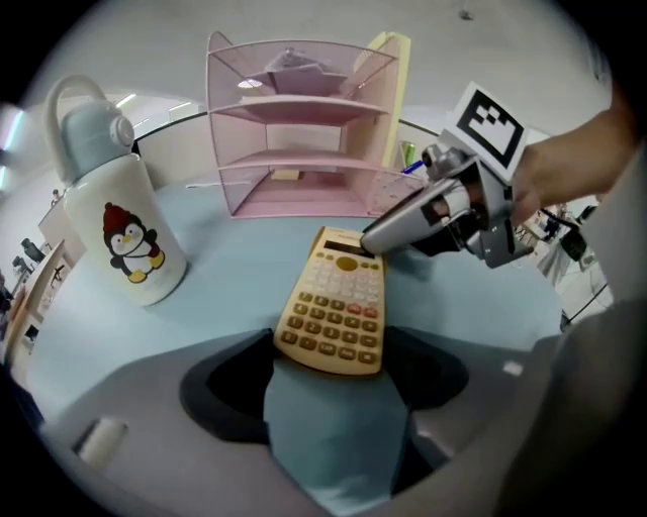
From this vantage point, how far off is the flat beige plastic calculator at (336, 301)?
A) 6.7 centimetres
B) 30.5 centimetres
C) 11.1 centimetres
D) 18.4 centimetres
Answer: C
Next, the distance between the point at (238, 266) and the point at (405, 323).
A) 17.5 centimetres
B) 26.9 centimetres
Answer: A
How far away does the point at (319, 276) sit from the point where this was shot?
A) 25.7 centimetres
B) 13.0 centimetres
Answer: B
Along the viewing direction, how far away is the point at (250, 157)?
A) 6.9 centimetres
B) 23.6 centimetres
C) 15.6 centimetres
D) 10.4 centimetres
Answer: B
Determine the distance from the point at (287, 334) to the flat beige plastic calculator at (336, 301).
A) 2.0 centimetres
B) 1.0 centimetres
C) 4.2 centimetres
D) 0.5 centimetres
Answer: C
Quick sanity check: the point at (357, 135) more than 20 centimetres out from the camera?
A) Yes
B) No
Answer: A
